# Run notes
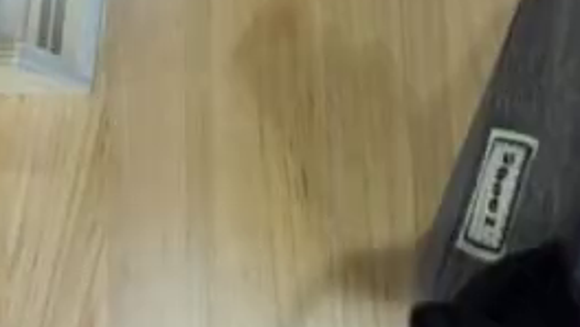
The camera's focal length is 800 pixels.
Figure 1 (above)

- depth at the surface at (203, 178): 12.4 in
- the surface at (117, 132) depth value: 13.1 in
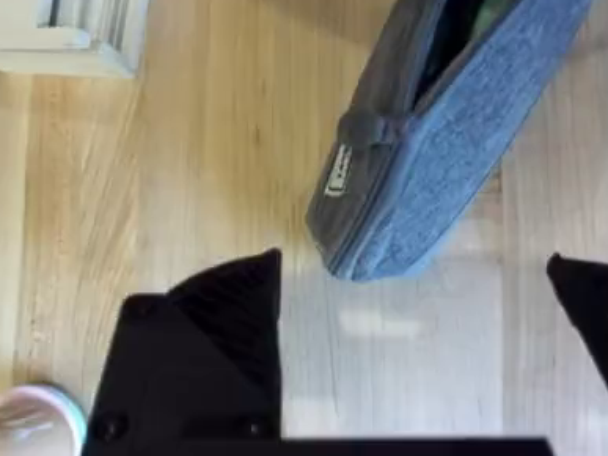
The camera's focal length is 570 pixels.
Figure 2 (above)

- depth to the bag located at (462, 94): 10.1 in
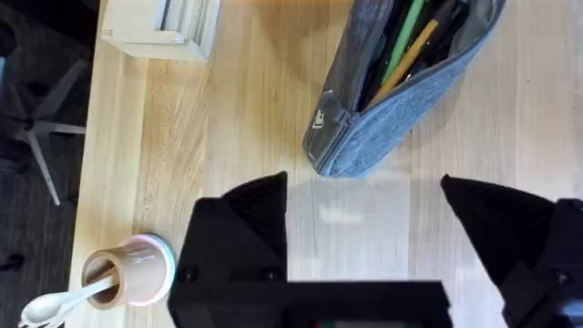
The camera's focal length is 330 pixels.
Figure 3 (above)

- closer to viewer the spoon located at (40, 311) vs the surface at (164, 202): the spoon located at (40, 311)
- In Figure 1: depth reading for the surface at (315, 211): 11.6 in
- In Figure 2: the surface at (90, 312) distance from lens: 15.3 in
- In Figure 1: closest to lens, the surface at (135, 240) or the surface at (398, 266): the surface at (398, 266)
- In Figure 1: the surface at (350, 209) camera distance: 11.4 in
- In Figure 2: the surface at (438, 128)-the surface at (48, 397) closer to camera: the surface at (438, 128)
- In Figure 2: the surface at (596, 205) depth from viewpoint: 12.5 in
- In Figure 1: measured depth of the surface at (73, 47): 13.2 in
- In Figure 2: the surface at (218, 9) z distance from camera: 15.3 in
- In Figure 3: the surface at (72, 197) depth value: 64.4 in
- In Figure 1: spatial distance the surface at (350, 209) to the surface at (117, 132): 4.1 in
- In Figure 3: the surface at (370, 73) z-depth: 12.3 in
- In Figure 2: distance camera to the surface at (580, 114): 12.8 in
